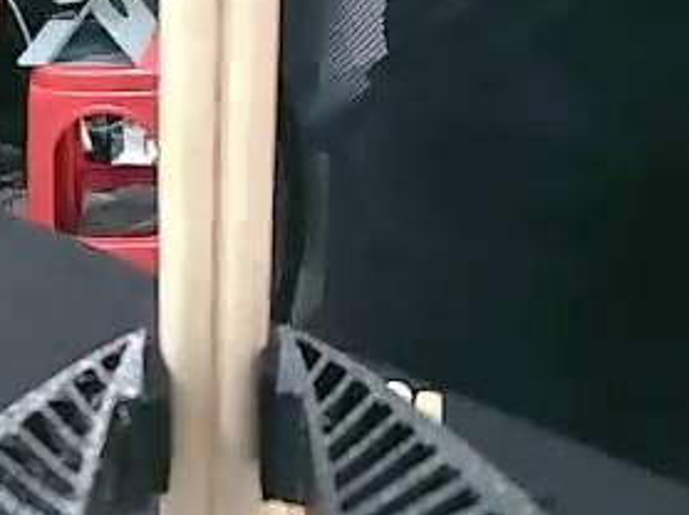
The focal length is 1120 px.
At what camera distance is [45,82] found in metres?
1.435

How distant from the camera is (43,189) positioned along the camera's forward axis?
1.507 meters

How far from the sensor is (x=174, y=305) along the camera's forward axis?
126 millimetres

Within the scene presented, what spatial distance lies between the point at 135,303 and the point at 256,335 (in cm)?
40.0

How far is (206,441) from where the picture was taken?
131 millimetres

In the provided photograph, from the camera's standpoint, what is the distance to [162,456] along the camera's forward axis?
0.414ft

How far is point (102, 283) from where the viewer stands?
1.745 feet

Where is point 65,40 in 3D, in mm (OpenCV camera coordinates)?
(-377, -293, 1486)

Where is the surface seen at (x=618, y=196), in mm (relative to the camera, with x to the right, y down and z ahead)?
(149, -34, 622)

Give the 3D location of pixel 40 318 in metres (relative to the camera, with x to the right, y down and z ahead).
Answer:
(-0.138, 0.028, 0.508)

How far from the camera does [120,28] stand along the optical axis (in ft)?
5.008

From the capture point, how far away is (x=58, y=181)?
1.519 m

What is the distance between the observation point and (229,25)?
117mm

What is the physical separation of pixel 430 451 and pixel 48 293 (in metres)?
0.443
